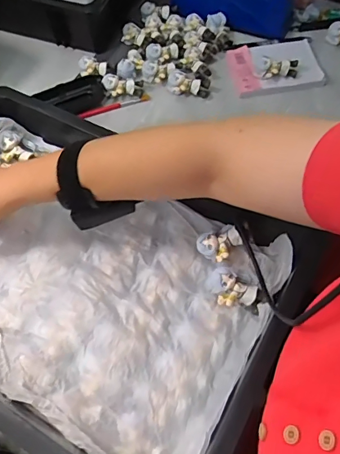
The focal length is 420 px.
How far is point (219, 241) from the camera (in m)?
0.451
